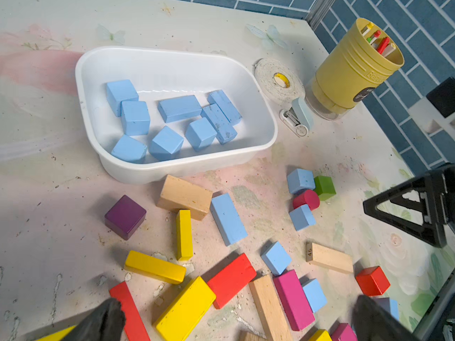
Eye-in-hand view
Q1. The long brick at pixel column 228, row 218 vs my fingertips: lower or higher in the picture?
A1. In the picture, the long brick at pixel column 228, row 218 appears higher than the fingertips.

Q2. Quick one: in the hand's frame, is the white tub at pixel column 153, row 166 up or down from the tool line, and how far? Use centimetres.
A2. For the arm to point straight at the white tub at pixel column 153, row 166, its up/down shift in gripper coordinates is 2.6 cm down.

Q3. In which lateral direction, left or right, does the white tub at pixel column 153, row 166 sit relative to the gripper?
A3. Left!

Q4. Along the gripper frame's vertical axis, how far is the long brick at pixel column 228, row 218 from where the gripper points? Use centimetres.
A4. The gripper's vertical error to the long brick at pixel column 228, row 218, expressed in its own frame, is 10.8 cm down.

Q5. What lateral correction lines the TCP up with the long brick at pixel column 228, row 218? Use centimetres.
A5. For the long brick at pixel column 228, row 218: 1.1 cm to the left.

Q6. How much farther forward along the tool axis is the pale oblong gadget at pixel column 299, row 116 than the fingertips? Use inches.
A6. 14.5 in.

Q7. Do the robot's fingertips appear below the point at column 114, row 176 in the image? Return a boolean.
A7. True.

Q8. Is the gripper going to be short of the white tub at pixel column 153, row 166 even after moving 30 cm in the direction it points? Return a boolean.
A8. false

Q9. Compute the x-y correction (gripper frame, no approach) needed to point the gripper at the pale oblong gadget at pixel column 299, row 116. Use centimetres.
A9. In the tool frame, pointing the fingers straight at the pale oblong gadget at pixel column 299, row 116 calls for a shift of 11.6 cm to the right and 3.6 cm down.

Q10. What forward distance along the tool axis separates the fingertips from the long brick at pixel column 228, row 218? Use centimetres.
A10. Still 18.1 cm.

